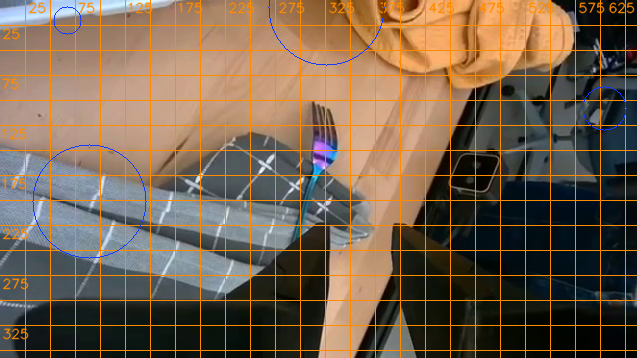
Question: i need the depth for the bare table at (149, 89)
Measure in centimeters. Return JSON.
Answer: {"answer_cm": 19.2}

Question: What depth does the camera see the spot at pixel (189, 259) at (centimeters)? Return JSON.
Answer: {"answer_cm": 19.2}

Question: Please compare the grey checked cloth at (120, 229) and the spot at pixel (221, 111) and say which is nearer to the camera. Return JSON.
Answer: {"answer": "grey checked cloth at (120, 229)"}

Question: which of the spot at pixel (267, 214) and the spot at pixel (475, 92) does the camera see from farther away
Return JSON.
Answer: {"answer": "spot at pixel (475, 92)"}

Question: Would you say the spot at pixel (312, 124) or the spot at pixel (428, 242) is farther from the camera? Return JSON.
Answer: {"answer": "spot at pixel (312, 124)"}

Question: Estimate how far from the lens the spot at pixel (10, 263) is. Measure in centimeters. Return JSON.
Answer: {"answer_cm": 15.5}

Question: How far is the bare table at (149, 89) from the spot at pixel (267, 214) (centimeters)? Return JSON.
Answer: {"answer_cm": 10.7}

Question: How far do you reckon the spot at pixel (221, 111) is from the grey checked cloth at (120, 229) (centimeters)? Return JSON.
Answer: {"answer_cm": 9.5}

